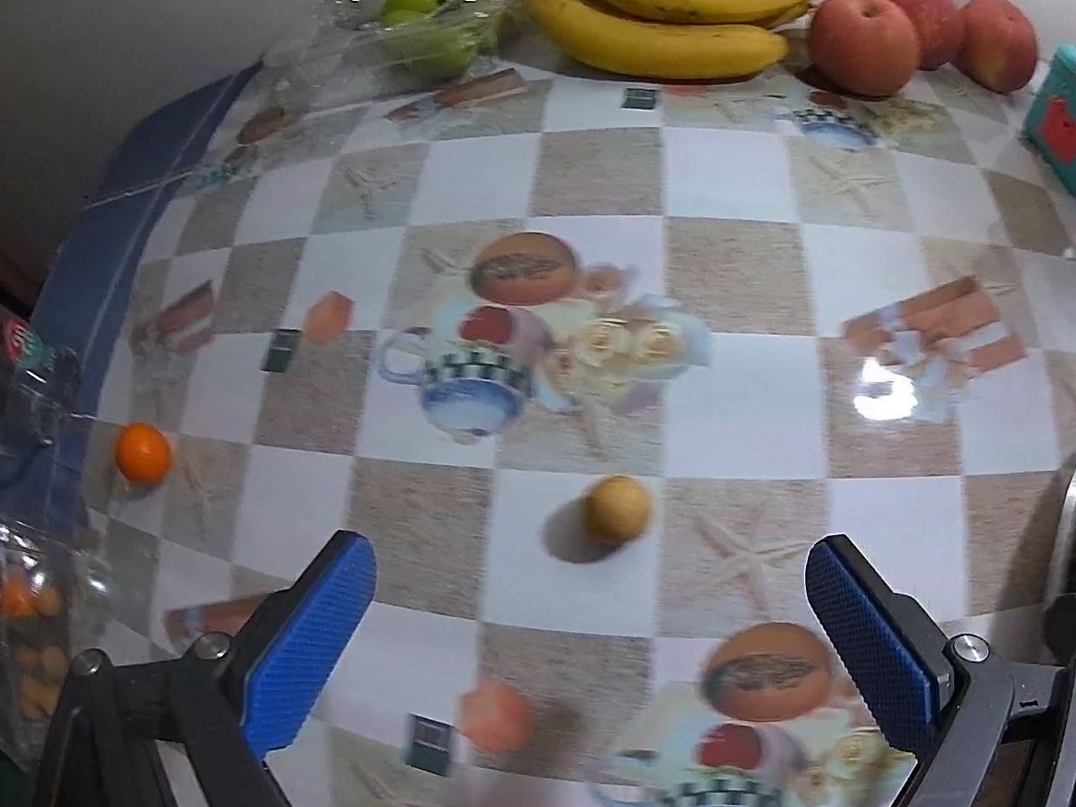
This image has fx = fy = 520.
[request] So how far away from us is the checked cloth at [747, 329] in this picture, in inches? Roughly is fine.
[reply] 8 inches
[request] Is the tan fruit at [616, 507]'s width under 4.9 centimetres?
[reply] yes
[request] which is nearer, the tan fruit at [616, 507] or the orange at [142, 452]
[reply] the tan fruit
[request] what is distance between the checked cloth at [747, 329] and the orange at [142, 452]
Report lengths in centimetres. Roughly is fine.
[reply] 31 centimetres
